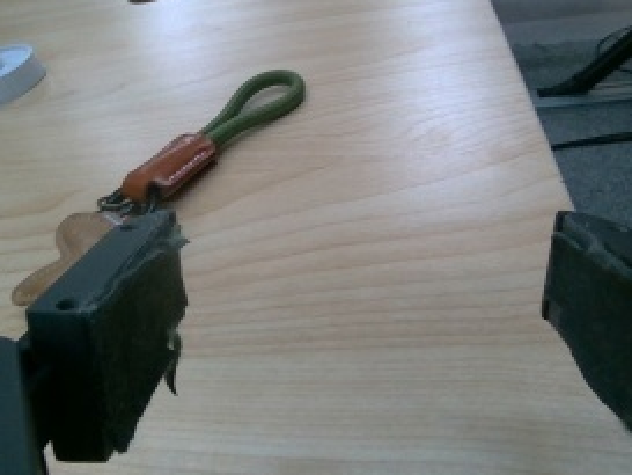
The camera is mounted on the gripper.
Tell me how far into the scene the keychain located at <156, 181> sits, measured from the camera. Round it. 8 in from the camera.
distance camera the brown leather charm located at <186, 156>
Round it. 8 in or so.
